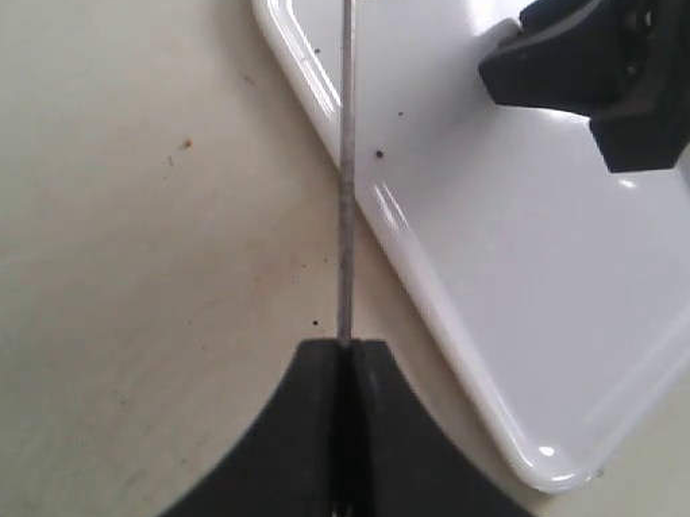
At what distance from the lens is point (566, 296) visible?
0.307 m

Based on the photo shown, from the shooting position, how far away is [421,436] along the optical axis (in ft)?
0.282

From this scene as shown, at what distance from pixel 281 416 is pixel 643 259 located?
0.286 metres

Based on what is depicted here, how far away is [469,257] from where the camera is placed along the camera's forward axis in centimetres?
28.4

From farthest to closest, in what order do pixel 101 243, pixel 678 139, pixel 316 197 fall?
pixel 316 197 → pixel 101 243 → pixel 678 139

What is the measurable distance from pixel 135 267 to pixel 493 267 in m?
0.149

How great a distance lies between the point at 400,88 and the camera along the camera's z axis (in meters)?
0.273

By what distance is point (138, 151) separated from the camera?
228 millimetres

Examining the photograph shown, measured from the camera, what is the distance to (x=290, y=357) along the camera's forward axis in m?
0.249

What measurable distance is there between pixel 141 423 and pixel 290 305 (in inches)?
2.54

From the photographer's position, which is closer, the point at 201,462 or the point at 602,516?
the point at 201,462

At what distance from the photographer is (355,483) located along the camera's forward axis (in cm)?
9.9

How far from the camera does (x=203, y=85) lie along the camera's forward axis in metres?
0.239

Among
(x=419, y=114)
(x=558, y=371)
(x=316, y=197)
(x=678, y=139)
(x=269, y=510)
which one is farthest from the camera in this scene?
(x=558, y=371)

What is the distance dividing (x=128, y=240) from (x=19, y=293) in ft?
0.120

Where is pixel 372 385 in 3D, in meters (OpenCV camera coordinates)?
(0.004, 0.018, 0.098)

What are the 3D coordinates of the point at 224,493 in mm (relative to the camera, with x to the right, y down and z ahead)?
(-13, 24, 72)

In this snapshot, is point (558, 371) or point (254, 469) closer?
point (254, 469)

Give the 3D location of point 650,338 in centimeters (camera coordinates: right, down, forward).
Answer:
(14.7, 3.8, 32.8)

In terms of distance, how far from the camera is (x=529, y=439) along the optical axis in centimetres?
29.3

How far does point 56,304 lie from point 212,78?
9.5 centimetres

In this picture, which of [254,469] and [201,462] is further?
[201,462]

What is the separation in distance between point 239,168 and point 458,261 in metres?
0.101
